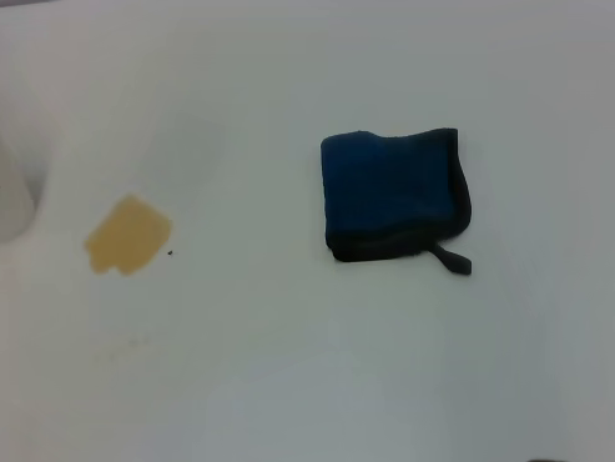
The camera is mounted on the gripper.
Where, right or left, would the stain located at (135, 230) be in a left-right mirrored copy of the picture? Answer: Right.
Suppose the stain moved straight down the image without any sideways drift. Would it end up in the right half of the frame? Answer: No.
